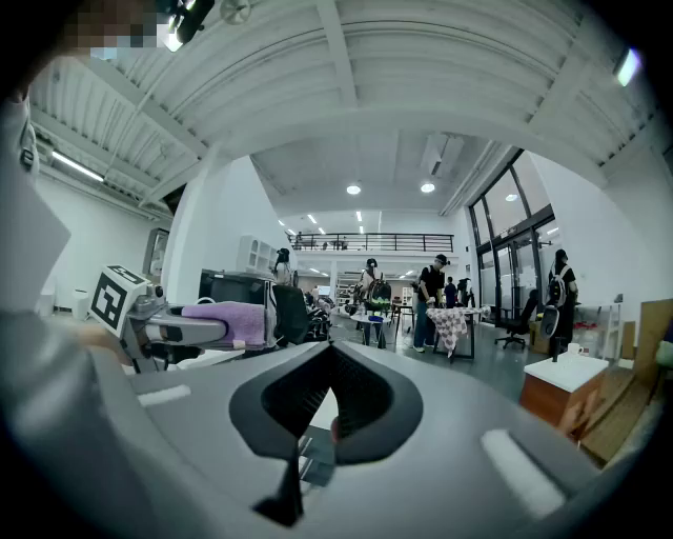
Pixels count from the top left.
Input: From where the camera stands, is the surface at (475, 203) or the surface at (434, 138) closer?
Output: I'd say the surface at (434, 138).
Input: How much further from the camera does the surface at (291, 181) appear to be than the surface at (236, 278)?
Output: Just about 17.1 ft.
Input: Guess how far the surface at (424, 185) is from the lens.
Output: 16.8 ft or so.
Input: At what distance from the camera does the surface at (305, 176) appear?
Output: 20.6 ft or so.
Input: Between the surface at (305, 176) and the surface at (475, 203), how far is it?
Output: About 22.9 ft apart.
